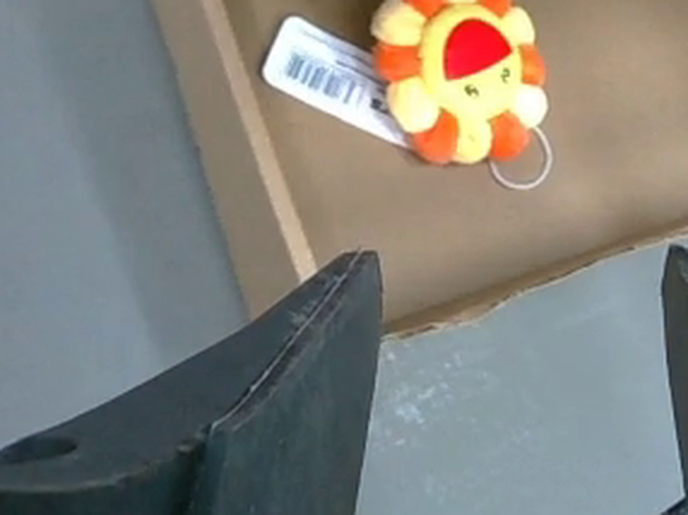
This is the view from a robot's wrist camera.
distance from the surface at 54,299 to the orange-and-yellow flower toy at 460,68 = 0.139 meters
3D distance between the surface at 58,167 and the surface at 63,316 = 0.043 meters
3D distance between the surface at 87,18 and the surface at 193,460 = 0.245 meters
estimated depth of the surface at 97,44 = 0.294 meters
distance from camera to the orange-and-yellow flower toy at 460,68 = 0.304 meters
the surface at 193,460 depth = 0.076 meters
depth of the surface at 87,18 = 0.295 meters
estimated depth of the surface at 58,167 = 0.284 meters
